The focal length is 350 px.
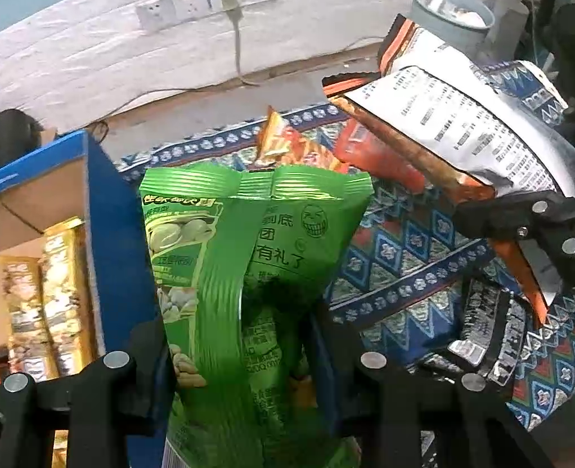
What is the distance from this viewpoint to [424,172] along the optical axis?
5.68 inches

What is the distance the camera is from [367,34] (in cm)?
90.6

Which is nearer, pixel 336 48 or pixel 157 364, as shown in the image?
pixel 157 364

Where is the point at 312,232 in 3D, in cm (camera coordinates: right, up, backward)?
(0.7, 0.0, -10.1)

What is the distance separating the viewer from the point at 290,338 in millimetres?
97

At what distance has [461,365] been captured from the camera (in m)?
0.233

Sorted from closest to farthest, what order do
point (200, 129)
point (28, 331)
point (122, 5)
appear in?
point (28, 331) → point (122, 5) → point (200, 129)

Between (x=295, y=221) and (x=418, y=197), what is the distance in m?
0.283

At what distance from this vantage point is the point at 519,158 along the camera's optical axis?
0.374 feet

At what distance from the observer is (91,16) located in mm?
571

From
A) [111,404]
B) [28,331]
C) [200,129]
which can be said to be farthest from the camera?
[200,129]

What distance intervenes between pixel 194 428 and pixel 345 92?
0.135m

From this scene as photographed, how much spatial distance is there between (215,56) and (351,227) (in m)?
0.870

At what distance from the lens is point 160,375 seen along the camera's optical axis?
2.93 inches

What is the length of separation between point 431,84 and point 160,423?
0.481ft

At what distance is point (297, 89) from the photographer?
0.917 metres

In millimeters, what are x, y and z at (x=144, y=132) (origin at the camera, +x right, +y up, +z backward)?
(-389, 277, -861)

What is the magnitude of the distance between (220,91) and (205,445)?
37.92 inches

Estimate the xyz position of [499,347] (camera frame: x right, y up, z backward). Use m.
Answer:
(0.174, -0.093, -0.231)

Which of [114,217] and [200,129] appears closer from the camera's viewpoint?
[114,217]

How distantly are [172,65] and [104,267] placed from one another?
775 millimetres

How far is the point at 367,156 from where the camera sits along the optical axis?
0.338 meters

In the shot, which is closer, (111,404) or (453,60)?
(111,404)
